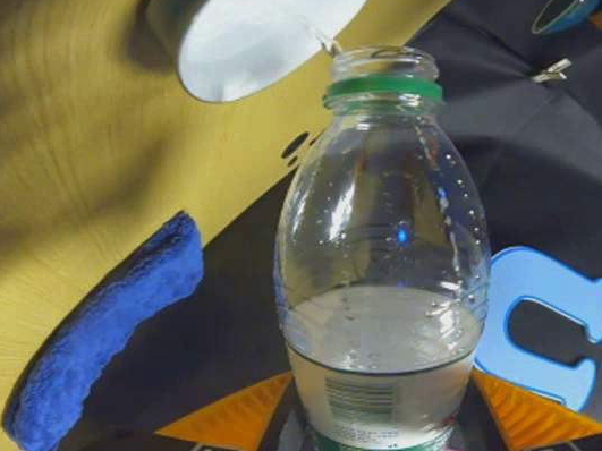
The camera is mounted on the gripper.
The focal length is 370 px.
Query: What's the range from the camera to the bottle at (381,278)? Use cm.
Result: ~9.0 centimetres
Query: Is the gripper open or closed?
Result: open, with its fingers apart
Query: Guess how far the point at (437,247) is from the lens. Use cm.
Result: ~8.9 centimetres
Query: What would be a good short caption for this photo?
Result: Clear bottle between orange gripper fingers
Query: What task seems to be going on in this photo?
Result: picking up or holding a bottle
